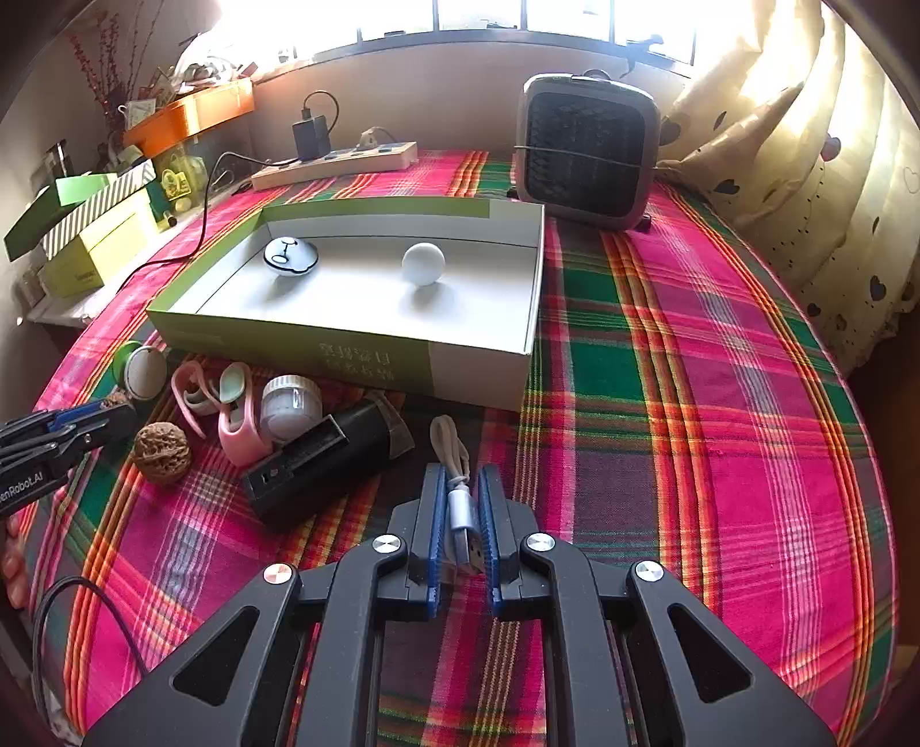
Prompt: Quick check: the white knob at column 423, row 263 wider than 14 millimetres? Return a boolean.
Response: true

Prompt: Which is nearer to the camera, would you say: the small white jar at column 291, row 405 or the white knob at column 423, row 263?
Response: small white jar

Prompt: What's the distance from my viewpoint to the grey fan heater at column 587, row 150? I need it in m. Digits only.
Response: 0.217

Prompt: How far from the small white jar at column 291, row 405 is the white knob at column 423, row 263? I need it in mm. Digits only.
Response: 115

